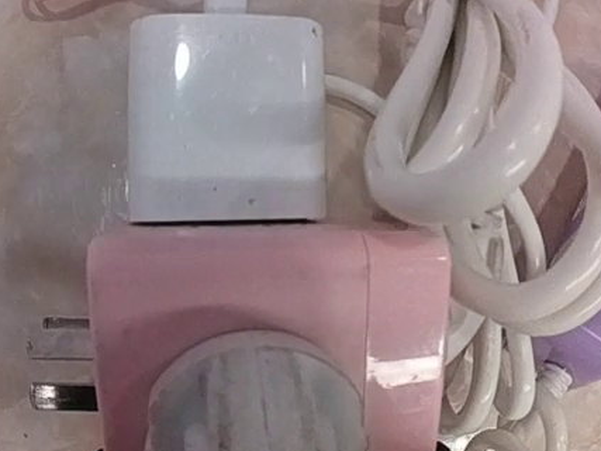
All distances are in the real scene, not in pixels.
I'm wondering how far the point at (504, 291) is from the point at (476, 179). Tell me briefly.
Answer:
About 3 cm, straight-line.
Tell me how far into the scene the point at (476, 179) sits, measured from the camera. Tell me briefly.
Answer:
Close to 8 cm.
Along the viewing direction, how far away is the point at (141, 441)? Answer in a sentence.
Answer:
The camera is 7 cm from the point at (141, 441).
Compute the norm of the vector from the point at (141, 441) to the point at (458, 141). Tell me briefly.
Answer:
Just about 8 cm.
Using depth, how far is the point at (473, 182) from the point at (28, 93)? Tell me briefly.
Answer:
Estimated: 15 cm.
